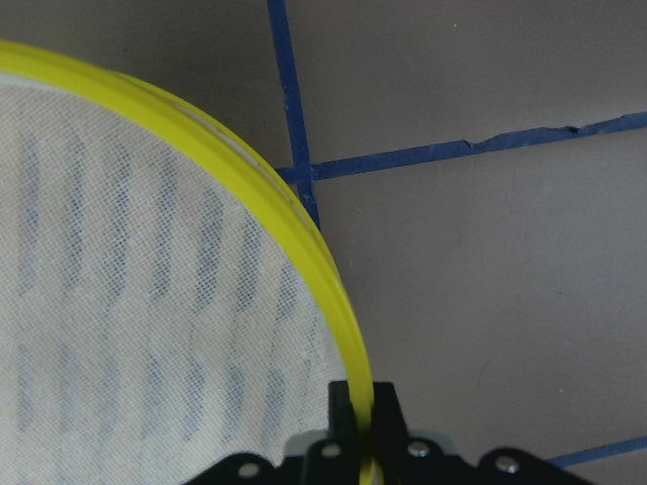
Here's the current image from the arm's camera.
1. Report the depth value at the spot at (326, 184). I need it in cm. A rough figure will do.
28 centimeters
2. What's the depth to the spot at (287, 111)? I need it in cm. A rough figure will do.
27 centimeters
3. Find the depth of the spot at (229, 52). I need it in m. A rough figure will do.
0.26 meters
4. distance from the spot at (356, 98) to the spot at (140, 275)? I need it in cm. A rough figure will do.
17 centimeters
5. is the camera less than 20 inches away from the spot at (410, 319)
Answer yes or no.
yes
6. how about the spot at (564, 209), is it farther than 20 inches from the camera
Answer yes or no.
no
